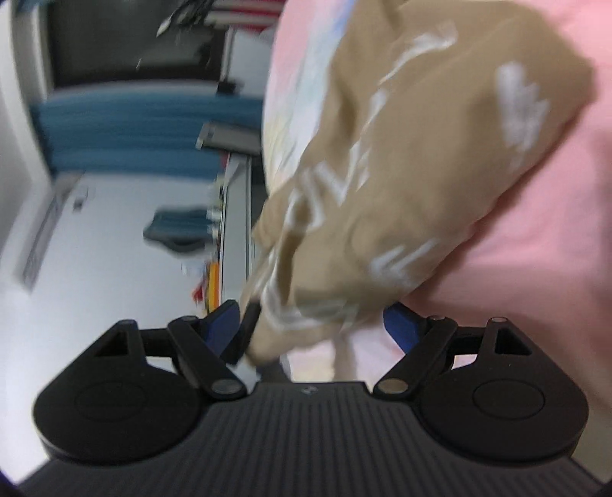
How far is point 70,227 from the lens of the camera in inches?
58.79

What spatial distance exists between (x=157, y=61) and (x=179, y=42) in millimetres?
216

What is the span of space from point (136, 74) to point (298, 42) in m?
1.80

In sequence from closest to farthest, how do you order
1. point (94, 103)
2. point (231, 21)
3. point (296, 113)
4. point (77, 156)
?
1. point (296, 113)
2. point (231, 21)
3. point (94, 103)
4. point (77, 156)

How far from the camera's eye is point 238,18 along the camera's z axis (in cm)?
86.2

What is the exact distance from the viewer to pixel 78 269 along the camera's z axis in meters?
1.37

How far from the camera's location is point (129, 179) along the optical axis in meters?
1.90

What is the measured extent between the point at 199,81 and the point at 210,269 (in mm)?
1301

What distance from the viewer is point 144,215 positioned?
1756 millimetres

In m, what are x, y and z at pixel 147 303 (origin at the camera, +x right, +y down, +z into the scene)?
(-0.941, 0.378, 1.426)

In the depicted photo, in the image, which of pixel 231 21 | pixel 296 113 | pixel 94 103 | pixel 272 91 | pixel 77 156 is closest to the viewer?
pixel 296 113

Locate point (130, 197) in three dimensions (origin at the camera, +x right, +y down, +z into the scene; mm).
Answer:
(-1345, -304, 1805)

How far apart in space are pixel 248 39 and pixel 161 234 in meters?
1.34

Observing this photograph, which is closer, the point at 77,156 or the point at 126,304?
the point at 126,304

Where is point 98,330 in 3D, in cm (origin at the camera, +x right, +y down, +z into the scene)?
(-121.9, 53.2, 123.7)

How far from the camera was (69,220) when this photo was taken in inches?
59.70

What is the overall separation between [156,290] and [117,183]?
102.7cm

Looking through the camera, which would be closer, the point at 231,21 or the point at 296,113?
the point at 296,113

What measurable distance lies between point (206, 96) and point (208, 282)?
1153 mm

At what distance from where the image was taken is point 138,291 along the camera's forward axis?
144.7 cm

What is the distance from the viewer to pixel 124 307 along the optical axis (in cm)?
136.8

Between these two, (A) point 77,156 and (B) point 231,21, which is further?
(A) point 77,156

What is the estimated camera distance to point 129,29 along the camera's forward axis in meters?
1.18
